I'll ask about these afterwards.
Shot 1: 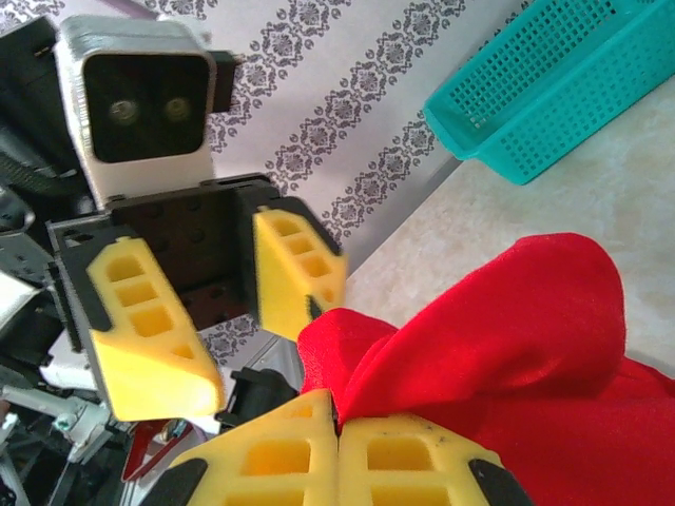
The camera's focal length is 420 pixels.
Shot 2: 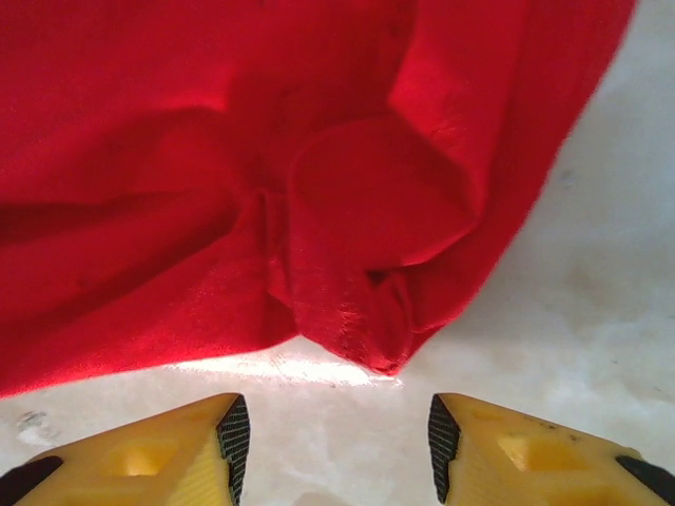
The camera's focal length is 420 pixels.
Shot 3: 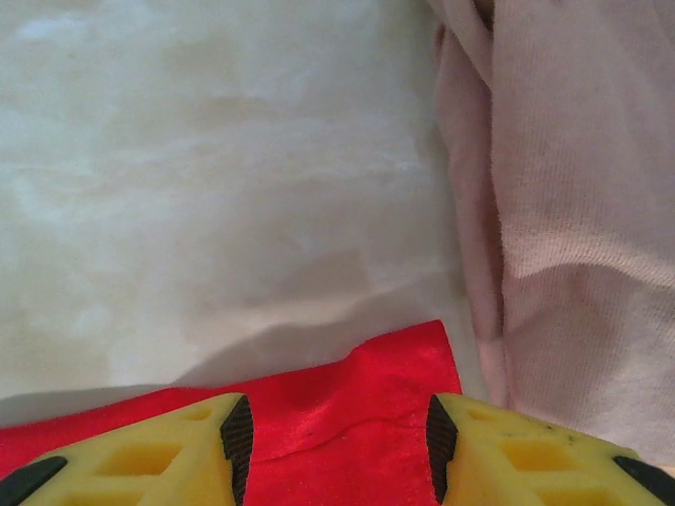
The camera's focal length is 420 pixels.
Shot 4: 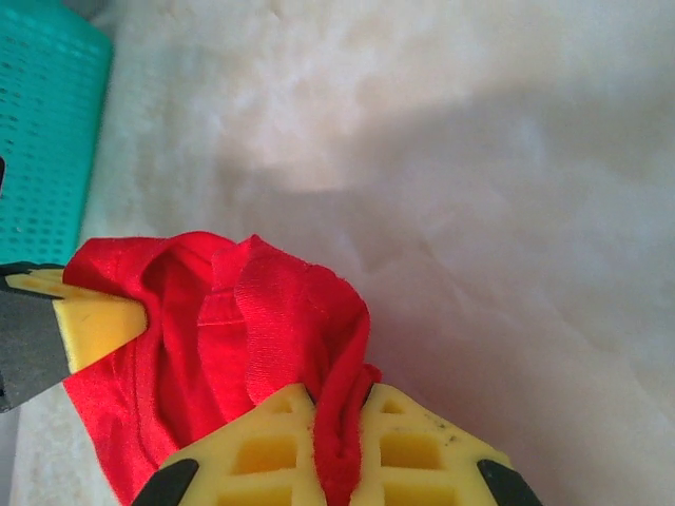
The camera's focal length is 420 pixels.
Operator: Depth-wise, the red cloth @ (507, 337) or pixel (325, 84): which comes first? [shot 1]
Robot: The red cloth @ (507, 337), it seems.
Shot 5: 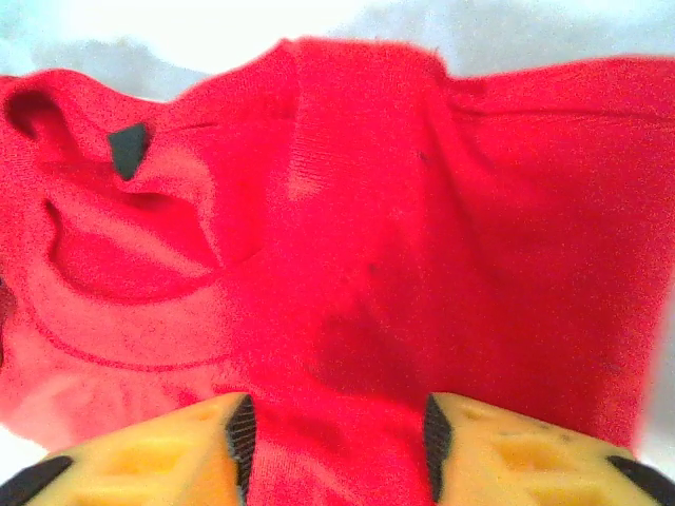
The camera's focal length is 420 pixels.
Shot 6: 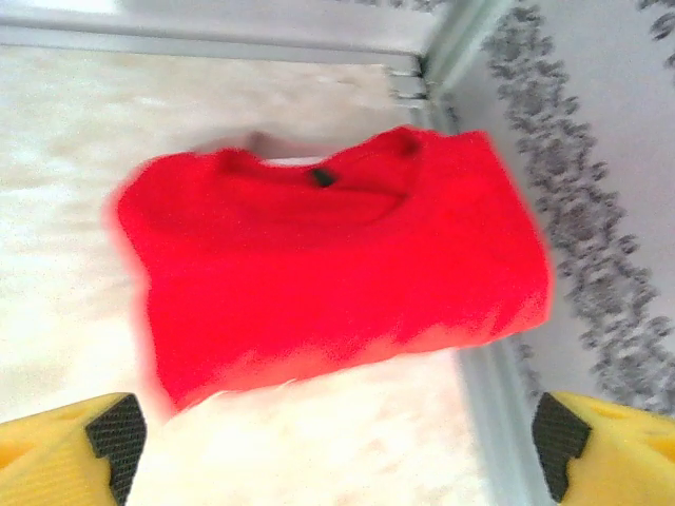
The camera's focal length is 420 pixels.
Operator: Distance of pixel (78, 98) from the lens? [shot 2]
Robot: Depth: 0.123 meters.
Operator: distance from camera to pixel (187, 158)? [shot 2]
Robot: That's 0.126 meters.
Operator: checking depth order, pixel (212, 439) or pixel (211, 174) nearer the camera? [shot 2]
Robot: Pixel (212, 439) is closer to the camera.
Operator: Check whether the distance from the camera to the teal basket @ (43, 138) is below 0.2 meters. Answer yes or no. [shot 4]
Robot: no
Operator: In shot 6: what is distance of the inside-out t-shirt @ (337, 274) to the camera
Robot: Depth: 0.254 meters.
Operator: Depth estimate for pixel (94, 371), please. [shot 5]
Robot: The depth is 0.146 meters.
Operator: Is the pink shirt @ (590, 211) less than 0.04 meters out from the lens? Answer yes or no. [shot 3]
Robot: no
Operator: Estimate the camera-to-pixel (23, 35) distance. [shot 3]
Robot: Maybe 0.111 meters.
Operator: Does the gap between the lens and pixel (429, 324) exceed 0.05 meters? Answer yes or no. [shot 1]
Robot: yes
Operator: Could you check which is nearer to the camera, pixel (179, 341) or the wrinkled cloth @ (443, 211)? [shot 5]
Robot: The wrinkled cloth @ (443, 211).
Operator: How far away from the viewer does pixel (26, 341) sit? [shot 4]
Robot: It's about 0.184 meters away.
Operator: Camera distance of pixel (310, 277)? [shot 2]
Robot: Maybe 0.114 meters.
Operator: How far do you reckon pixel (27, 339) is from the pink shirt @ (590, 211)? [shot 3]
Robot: Looks like 0.150 meters.
